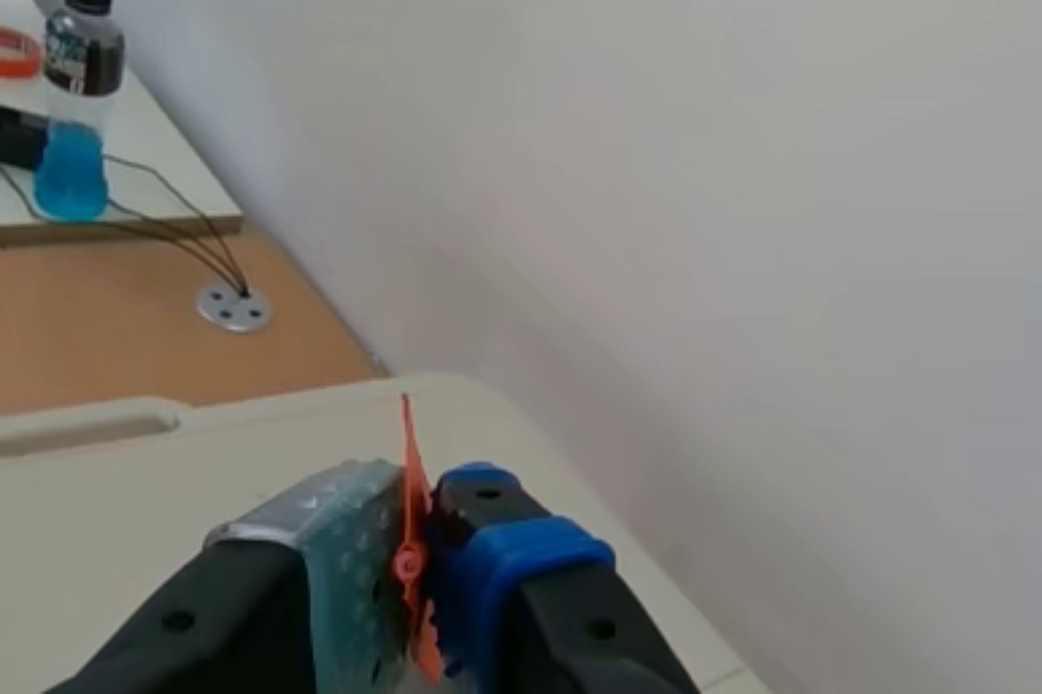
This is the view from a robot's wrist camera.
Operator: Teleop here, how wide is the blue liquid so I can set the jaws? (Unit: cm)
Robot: 6
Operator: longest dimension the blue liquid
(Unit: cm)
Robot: 9
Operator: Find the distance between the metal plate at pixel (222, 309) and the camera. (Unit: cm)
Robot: 102
